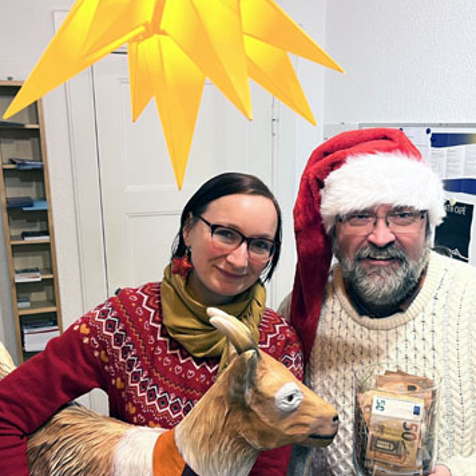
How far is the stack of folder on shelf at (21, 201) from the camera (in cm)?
243.8
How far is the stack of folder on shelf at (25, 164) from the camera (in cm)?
239.8
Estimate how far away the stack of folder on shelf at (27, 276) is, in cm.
252.9
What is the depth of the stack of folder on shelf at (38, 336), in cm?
257.8
